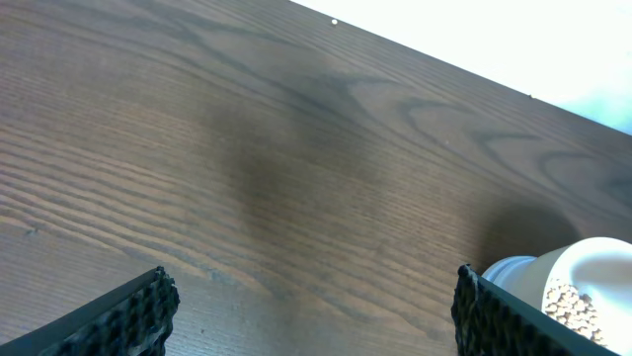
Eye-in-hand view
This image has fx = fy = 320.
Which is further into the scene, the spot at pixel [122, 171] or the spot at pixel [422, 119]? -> spot at pixel [422, 119]
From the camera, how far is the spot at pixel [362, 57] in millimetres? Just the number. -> 411
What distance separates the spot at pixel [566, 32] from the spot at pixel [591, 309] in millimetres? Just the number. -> 302
